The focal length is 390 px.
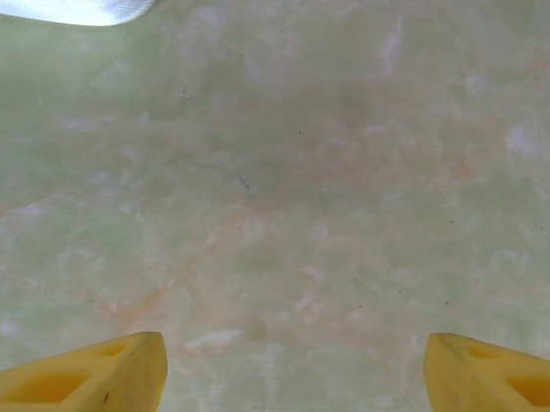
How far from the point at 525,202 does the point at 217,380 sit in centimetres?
20.8

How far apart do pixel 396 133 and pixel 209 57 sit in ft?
0.398

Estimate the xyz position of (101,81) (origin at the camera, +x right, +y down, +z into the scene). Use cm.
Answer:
(-10.1, -7.2, 22.6)

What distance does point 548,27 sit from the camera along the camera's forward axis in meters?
0.245

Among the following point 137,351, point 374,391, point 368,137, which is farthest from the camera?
point 368,137

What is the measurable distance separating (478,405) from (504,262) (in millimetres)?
183

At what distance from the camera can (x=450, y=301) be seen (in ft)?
0.710

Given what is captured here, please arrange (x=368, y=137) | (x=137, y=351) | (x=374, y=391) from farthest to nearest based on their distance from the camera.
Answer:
(x=368, y=137)
(x=374, y=391)
(x=137, y=351)

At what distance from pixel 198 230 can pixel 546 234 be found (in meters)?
0.207

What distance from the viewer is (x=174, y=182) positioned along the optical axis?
0.220m

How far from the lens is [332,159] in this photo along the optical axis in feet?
0.740

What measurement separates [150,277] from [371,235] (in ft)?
0.413

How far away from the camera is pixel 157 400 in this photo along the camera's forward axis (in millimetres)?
93

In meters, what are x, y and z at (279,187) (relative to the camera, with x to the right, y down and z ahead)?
(0.003, -0.010, 0.222)

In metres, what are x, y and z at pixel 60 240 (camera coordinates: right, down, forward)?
(-0.117, 0.019, 0.212)

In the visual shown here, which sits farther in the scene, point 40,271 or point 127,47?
point 127,47

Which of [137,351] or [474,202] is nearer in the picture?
[137,351]

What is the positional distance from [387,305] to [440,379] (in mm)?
135

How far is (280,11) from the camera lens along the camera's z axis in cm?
23.8

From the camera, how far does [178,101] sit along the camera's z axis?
8.92 inches

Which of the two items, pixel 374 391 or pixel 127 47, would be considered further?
pixel 127 47

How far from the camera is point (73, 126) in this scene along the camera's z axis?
0.727ft

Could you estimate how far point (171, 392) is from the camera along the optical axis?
8.02 inches
